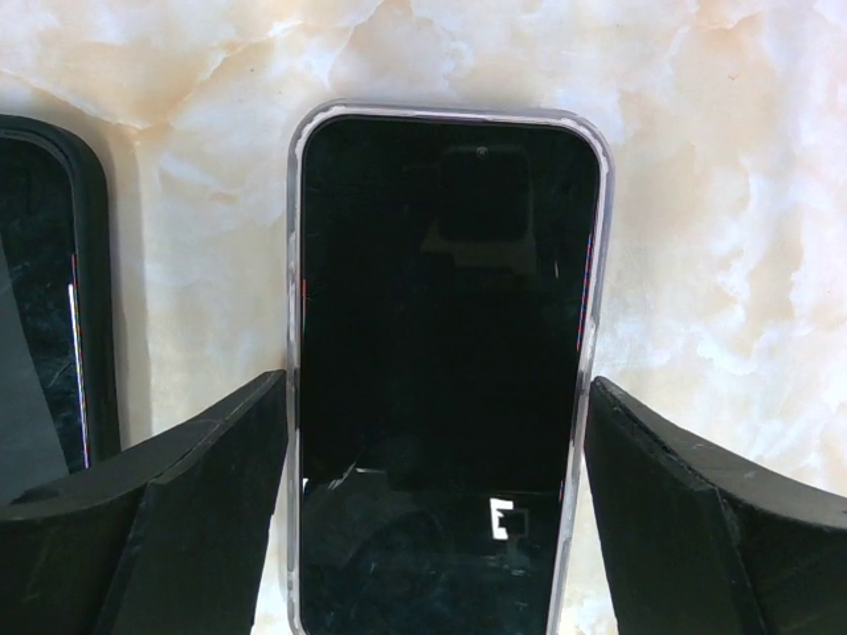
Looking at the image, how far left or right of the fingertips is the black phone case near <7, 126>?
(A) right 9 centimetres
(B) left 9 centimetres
(B) left 9 centimetres
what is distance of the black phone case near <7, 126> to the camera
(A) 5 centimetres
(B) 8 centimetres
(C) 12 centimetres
(C) 12 centimetres
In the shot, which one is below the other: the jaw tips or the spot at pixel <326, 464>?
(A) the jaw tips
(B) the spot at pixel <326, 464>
(B) the spot at pixel <326, 464>
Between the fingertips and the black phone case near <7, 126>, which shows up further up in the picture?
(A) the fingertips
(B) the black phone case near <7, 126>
(B) the black phone case near <7, 126>
